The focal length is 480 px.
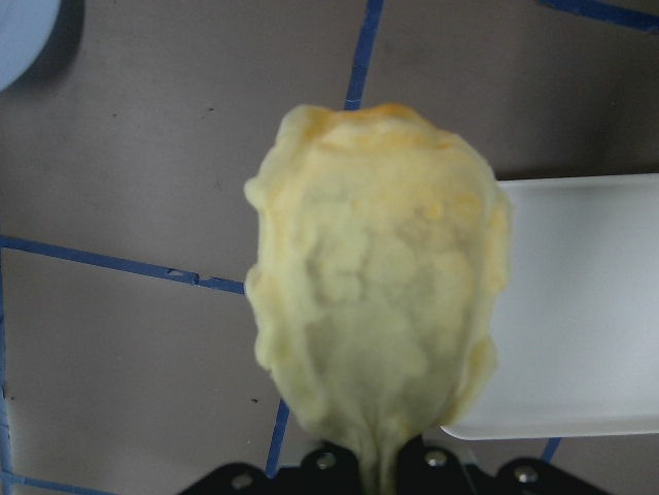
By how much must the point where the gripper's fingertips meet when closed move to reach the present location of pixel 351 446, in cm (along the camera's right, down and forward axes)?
(-0.7, -0.8, -4.1)

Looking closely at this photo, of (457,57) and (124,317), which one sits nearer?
(457,57)

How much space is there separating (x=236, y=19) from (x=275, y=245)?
0.236 m

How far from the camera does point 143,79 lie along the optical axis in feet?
1.038

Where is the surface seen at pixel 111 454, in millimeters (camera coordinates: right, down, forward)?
(-199, 186, 431)

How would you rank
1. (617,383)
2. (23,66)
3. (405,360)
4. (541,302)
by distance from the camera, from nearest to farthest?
(405,360), (23,66), (541,302), (617,383)

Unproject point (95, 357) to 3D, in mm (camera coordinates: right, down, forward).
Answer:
(-195, 91, 395)

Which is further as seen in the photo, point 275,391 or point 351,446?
point 275,391

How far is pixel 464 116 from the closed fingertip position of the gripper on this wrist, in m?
0.230

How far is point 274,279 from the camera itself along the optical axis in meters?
0.121

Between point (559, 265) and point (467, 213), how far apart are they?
26.9 centimetres

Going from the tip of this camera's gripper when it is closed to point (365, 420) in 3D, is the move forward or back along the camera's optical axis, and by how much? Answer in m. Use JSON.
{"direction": "back", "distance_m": 0.042}

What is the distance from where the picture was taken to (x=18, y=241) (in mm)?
361

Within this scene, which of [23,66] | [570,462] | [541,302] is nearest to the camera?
[23,66]

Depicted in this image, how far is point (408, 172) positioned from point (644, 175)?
28.5cm

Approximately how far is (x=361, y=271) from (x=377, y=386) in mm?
29

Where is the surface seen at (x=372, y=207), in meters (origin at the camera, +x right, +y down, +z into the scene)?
(0.010, -0.010, 0.120)

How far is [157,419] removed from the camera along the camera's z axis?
416 mm

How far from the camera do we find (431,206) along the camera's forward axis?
0.393ft

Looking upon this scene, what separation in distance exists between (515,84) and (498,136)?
3.4cm

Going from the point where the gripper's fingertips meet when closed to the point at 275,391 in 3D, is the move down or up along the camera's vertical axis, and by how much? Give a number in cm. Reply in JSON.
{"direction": "down", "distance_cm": 6.3}

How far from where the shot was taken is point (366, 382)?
0.388ft

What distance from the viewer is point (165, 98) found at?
0.320 metres

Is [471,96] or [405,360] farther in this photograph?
[471,96]

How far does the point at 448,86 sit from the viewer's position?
314 millimetres

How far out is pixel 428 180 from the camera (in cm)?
12.1

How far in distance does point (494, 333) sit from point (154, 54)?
0.316m
